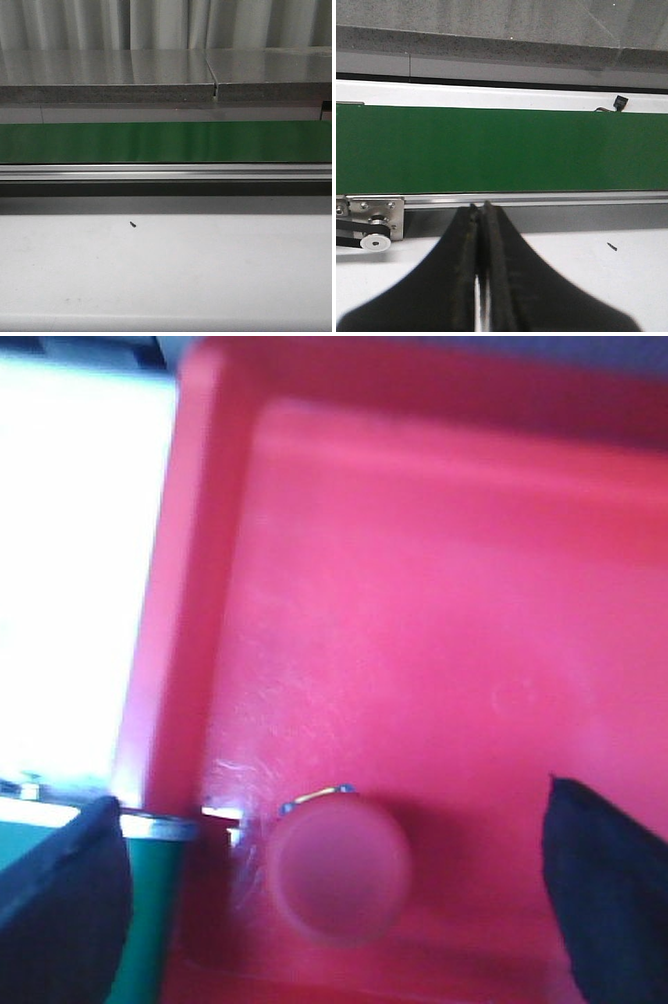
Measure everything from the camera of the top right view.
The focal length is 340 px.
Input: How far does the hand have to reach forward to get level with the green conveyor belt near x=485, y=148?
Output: 0.280 m
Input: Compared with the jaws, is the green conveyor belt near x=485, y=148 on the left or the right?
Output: right
